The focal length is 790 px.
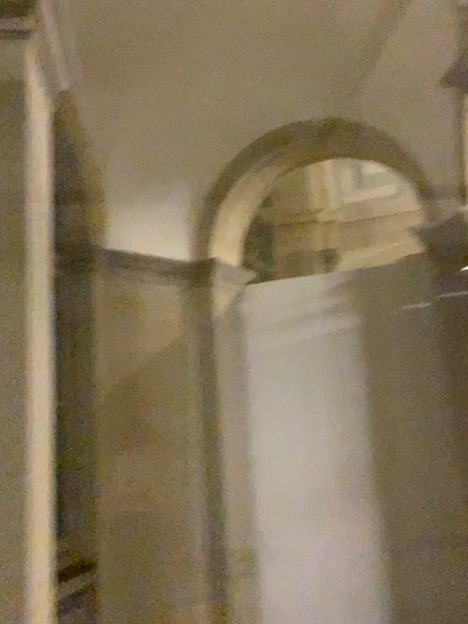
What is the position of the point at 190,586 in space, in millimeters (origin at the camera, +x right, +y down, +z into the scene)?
(-93, 585, 1731)

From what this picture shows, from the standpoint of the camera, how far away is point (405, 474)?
1.76m

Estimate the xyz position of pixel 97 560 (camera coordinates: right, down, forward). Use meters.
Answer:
(-0.28, 0.51, 1.69)

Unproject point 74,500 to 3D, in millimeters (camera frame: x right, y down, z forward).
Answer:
(-350, 415, 1788)

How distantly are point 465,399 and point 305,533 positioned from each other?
47 centimetres

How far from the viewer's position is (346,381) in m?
1.80

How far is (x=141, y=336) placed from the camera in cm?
178

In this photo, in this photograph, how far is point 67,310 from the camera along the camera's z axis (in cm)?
235

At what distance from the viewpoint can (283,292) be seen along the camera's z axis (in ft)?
5.96

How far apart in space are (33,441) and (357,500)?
0.78 metres

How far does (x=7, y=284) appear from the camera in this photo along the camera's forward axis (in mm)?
2239

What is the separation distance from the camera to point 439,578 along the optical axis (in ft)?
5.66

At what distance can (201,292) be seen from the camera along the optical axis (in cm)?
178

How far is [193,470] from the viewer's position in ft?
5.75

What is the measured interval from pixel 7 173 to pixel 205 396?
98 cm

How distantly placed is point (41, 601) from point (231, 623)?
2.22 ft
